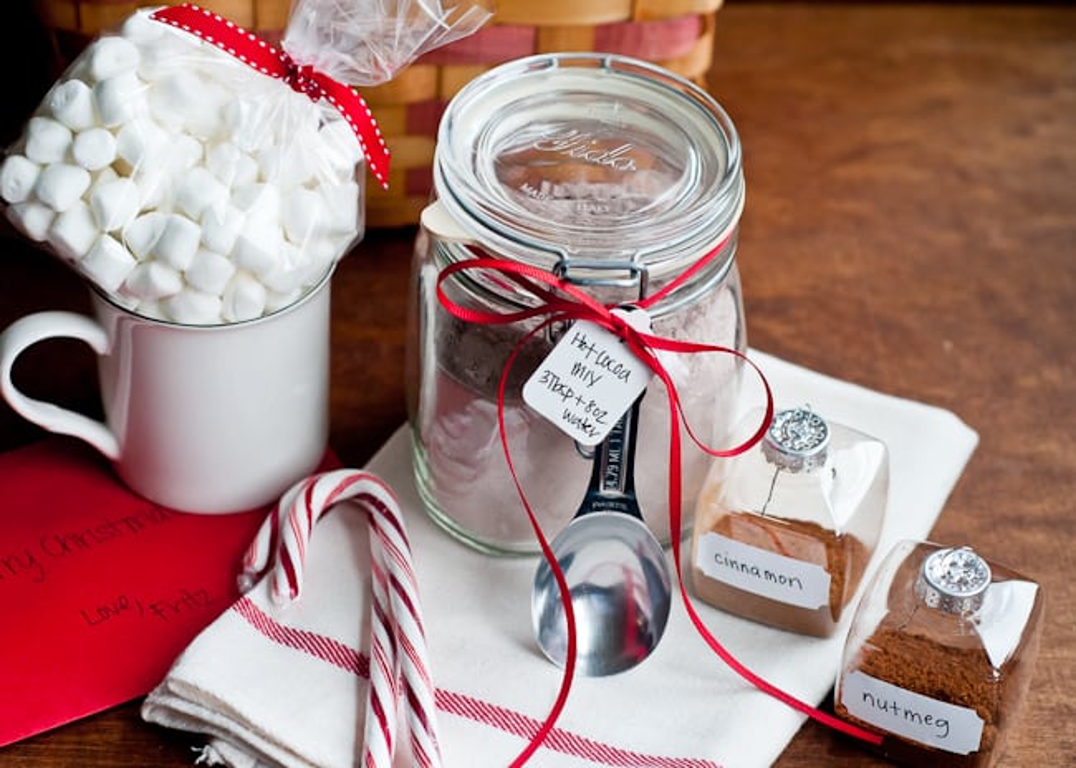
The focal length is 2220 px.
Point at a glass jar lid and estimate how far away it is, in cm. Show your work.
Pixel: (590, 163)
Edges: (437, 146), (742, 182)
Span in the image = √((742 − 437)² + (182 − 146)²) = 307 px
Actual span ≈ 10.2 cm
Distance from the camera = focal length × actual span ÷ span in the image = 2220 × 10.2 ÷ 307 = 73.8 cm
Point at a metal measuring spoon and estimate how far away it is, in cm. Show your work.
Pixel: (605, 568)
Edges: (595, 674), (634, 403)
Span in the image = √((634 − 595)² + (674 − 403)²) = 274 px
Actual span ≈ 9.2 cm
Distance from the camera = focal length × actual span ÷ span in the image = 2220 × 9.2 ÷ 274 = 74.5 cm
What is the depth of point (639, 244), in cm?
70.3
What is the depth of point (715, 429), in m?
0.77
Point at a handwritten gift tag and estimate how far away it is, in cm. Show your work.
Pixel: (588, 379)
Edges: (553, 422), (644, 313)
Span in the image = √((644 − 553)² + (422 − 313)²) = 142 px
Actual span ≈ 4.6 cm
Distance from the camera = focal length × actual span ÷ span in the image = 2220 × 4.6 ÷ 142 = 71.9 cm
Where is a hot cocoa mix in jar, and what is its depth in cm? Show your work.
Pixel: (606, 239)
Edges: (502, 552), (626, 60)
Span in the image = √((626 − 502)² + (552 − 60)²) = 507 px
Actual span ≈ 16.9 cm
Distance from the camera = focal length × actual span ÷ span in the image = 2220 × 16.9 ÷ 507 = 74.0 cm
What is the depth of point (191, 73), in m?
0.72
